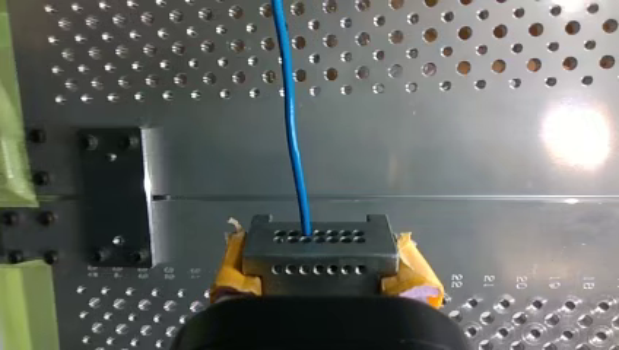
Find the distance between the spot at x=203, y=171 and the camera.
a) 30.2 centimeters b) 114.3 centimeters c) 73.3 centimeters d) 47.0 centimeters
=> a
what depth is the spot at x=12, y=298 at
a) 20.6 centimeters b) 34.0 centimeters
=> b
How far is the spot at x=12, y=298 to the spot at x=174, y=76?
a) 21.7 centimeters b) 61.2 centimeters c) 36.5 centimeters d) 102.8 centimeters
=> a
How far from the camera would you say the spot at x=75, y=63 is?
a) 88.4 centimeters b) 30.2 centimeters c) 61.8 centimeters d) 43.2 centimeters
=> b
